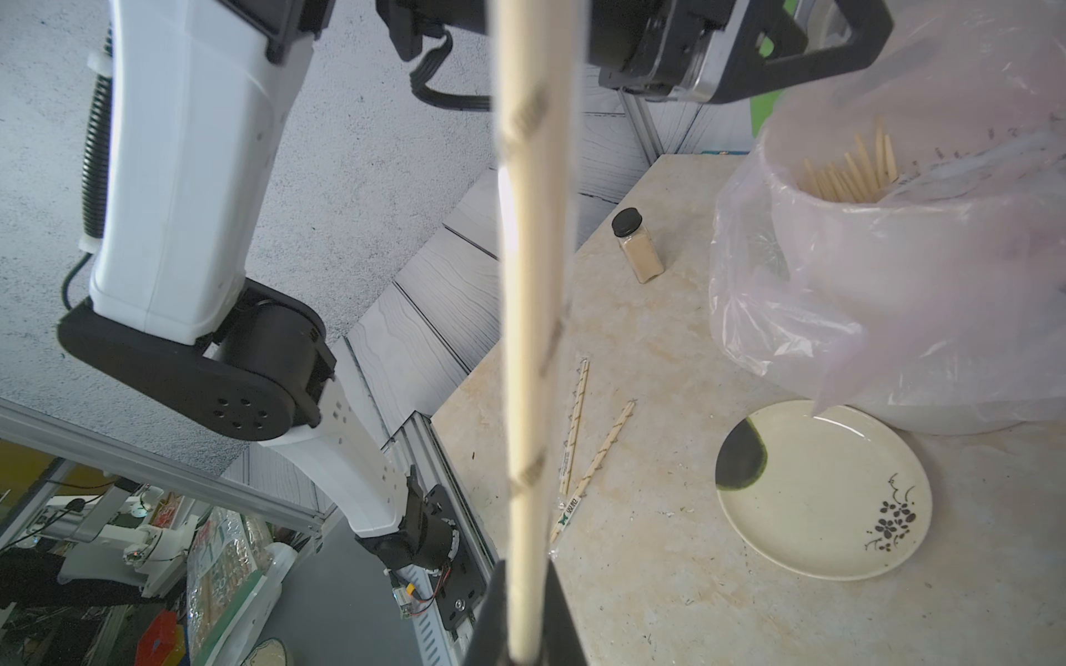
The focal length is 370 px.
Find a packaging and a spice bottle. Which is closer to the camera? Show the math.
Packaging: at (894, 303), depth ≈ 19.3 cm
Spice bottle: at (634, 239), depth ≈ 53.9 cm
Comparison: 19.3 < 53.9
Closer to the camera: packaging
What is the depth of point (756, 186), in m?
0.244
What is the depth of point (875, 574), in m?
0.279
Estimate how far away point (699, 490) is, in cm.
39.0
